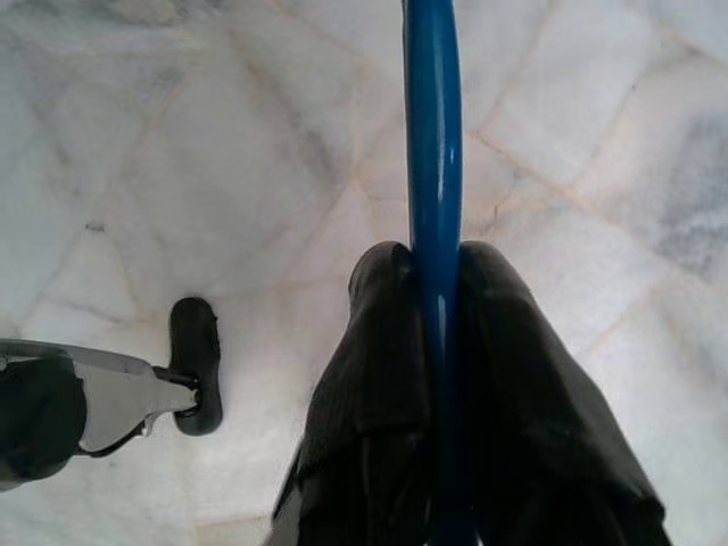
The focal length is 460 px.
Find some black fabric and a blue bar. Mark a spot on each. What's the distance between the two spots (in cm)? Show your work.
Black fabric: pixel (41, 393), depth ≈ 31.6 cm
Blue bar: pixel (430, 39), depth ≈ 7.9 cm
Difference across the image ≈ 26.8 cm
Depth difference = 31.6 − 7.9 = 23.7 cm
Total distance = √(difference across the image² + depth difference²) = √(26.8² + 23.7²) = 35.8 cm
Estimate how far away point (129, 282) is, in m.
0.66
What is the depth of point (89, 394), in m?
0.36
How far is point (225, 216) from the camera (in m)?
0.65
